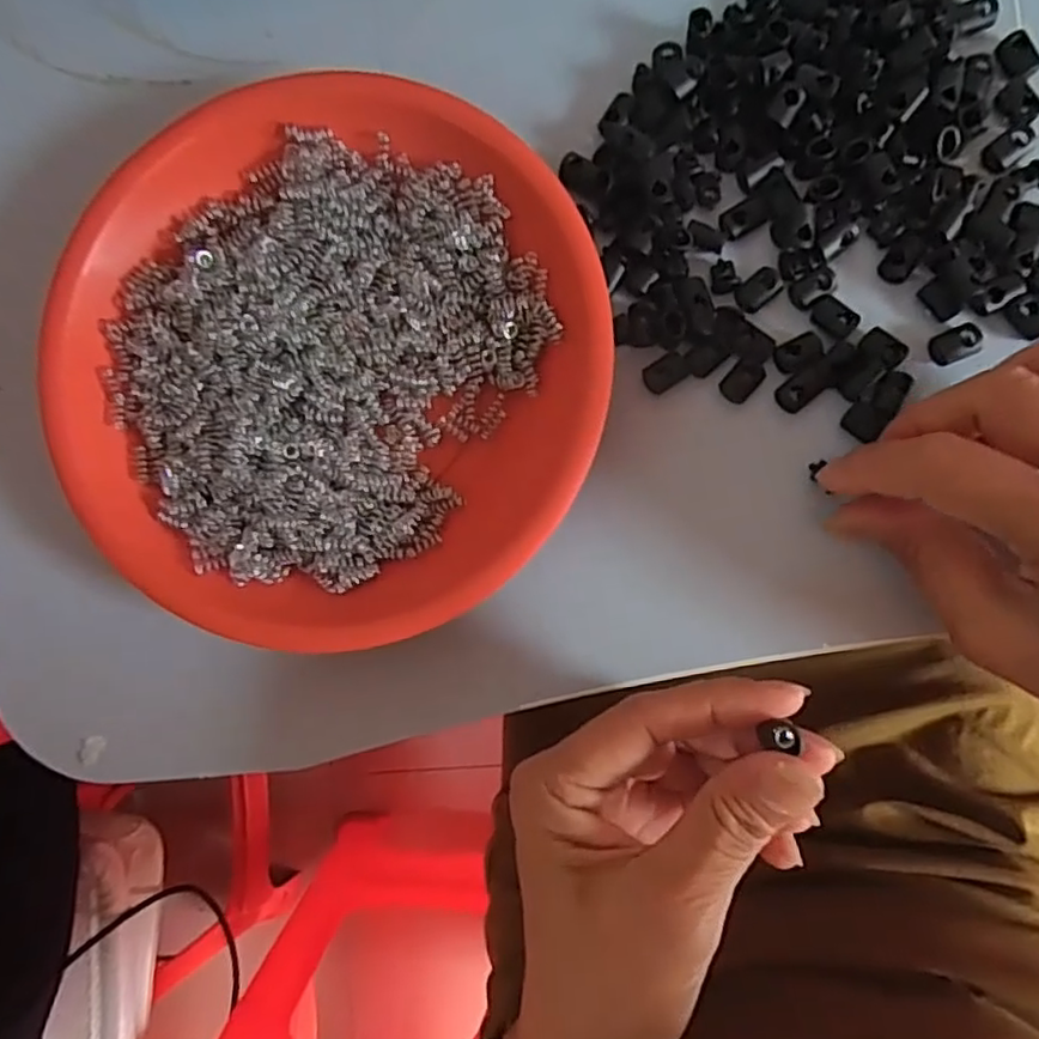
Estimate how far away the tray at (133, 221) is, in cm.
26.7
